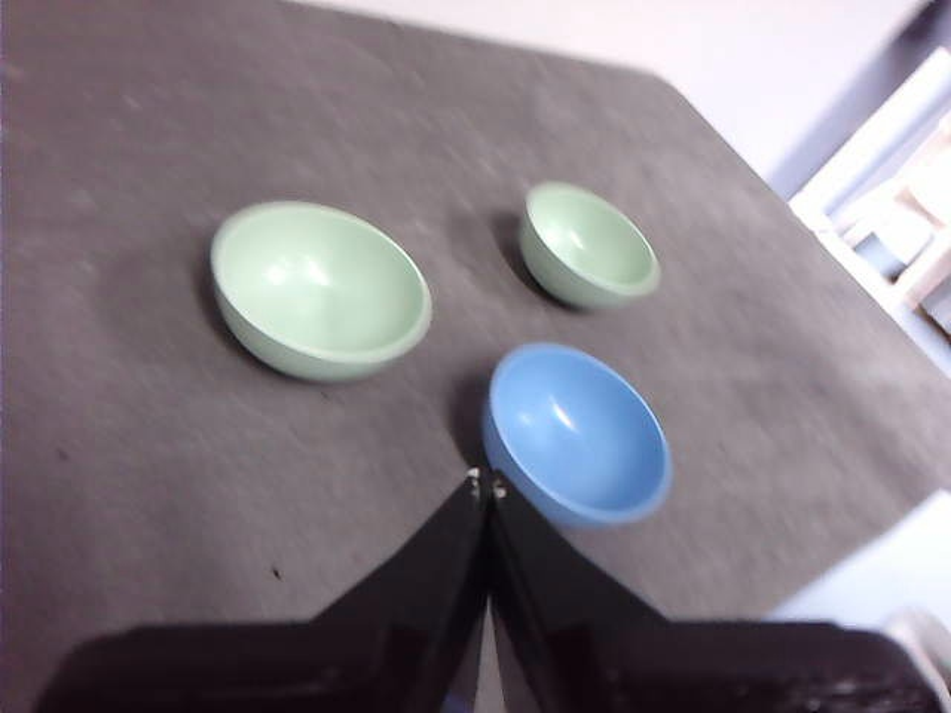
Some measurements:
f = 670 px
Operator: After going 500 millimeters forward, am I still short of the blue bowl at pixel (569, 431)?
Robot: No.
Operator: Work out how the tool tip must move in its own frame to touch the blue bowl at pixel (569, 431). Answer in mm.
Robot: In the end effector's own frame, reaching the blue bowl at pixel (569, 431) takes a move of 63 millimeters right, 158 millimeters down and 342 millimeters forward.
